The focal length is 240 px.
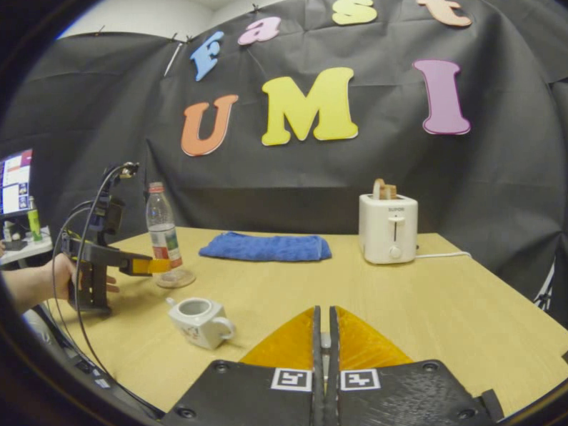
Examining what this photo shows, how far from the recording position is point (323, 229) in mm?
774

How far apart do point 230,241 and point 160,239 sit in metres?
0.288

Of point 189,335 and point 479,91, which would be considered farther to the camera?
point 479,91

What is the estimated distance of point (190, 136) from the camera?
985mm

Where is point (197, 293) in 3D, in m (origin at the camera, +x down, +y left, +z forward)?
(0.172, 0.173, 0.393)

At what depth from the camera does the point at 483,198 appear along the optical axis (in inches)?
19.65

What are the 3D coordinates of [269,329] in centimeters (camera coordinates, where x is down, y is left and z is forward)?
(18.3, 2.7, 27.9)

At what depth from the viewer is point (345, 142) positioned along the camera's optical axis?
690 millimetres

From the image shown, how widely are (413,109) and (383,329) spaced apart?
0.670m

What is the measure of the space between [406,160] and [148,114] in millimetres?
1393

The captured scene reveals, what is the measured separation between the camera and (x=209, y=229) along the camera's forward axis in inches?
38.45

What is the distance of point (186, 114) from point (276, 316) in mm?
1136

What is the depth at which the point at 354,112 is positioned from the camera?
0.656 m

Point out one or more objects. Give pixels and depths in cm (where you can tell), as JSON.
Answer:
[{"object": "bottle", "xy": [162, 234], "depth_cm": 40.8}, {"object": "monitor", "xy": [14, 180]}, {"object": "white teapot", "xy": [199, 321], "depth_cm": 21.8}, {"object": "blue cloth", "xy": [266, 247], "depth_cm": 62.3}, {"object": "white toaster", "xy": [389, 229], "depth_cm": 45.7}, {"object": "wooden table", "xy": [426, 316], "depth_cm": 25.3}]

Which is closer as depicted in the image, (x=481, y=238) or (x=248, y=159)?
(x=481, y=238)

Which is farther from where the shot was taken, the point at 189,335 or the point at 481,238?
the point at 481,238

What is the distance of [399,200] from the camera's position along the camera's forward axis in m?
0.465

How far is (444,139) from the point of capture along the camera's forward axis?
0.523 metres
